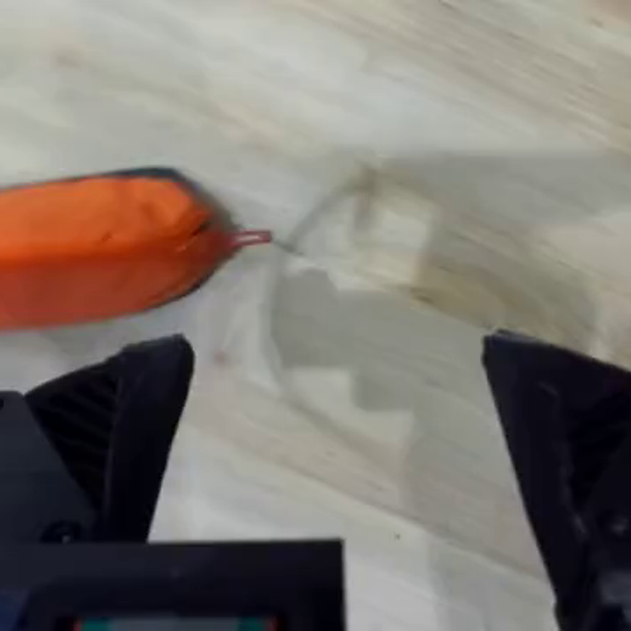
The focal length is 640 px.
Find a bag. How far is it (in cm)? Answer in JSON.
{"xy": [67, 251], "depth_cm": 33.0}
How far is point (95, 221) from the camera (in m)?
0.336
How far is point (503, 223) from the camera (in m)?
0.393
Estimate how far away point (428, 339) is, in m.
0.405
